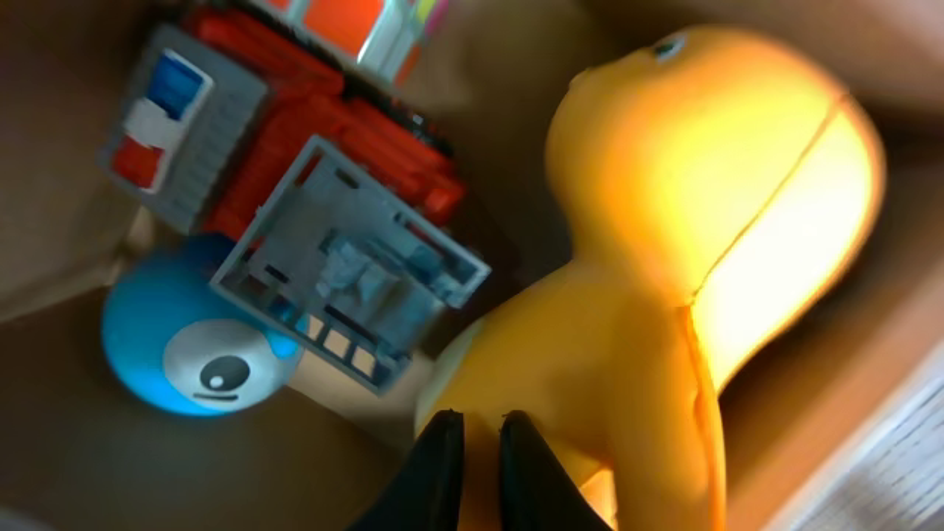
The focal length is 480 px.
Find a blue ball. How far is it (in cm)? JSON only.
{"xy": [198, 359], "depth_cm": 13.1}
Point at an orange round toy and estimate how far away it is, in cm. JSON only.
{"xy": [716, 149], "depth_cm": 9.2}
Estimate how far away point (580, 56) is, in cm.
16.0
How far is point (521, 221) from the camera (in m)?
0.175
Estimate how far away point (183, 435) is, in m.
0.149
